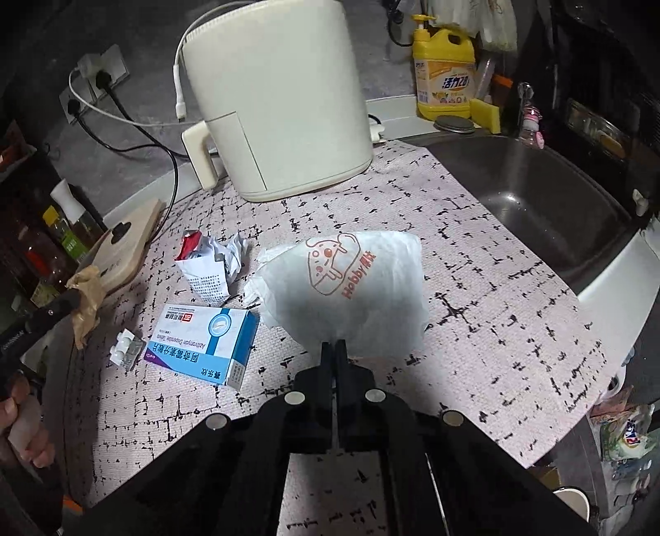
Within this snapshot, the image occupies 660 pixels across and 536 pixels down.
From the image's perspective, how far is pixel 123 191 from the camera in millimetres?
398

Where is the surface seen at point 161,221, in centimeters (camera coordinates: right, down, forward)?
(-31.6, -11.5, 39.0)

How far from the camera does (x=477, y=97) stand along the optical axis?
38.3 centimetres

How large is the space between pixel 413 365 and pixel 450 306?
5.7cm

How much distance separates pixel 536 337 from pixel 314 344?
16.8 centimetres

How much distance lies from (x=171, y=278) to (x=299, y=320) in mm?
236

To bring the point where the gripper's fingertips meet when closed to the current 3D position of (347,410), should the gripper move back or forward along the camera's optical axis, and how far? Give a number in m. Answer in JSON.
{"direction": "back", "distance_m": 0.053}

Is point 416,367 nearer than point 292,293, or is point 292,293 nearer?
point 292,293

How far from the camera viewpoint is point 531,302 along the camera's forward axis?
6.28 inches

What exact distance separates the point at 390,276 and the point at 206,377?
14.8 cm

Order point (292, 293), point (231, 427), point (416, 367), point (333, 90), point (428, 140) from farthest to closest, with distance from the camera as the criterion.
point (428, 140) > point (333, 90) > point (416, 367) > point (292, 293) > point (231, 427)

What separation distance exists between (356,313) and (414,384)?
71 mm

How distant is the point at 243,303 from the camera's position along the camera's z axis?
0.229m

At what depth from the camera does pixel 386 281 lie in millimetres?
135

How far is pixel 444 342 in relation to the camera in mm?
167

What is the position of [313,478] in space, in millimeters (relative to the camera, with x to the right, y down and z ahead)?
(-10, 127, 128)

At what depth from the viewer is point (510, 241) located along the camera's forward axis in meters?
0.206

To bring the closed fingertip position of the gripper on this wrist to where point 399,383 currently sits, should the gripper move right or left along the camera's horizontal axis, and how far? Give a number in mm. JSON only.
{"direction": "right", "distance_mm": 46}

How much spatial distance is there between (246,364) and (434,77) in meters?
0.561

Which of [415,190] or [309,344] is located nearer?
[309,344]

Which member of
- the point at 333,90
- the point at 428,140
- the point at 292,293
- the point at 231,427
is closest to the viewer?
the point at 231,427

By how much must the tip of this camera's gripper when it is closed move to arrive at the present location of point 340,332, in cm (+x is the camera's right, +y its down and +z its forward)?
(0.4, -1.0, 0.5)

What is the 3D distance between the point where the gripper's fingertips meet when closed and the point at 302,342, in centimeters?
1.8

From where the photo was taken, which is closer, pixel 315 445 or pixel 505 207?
pixel 315 445

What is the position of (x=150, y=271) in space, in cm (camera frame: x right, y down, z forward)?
(-25.9, -1.6, 30.1)

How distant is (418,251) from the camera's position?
0.146 m

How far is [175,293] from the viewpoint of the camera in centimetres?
25.4
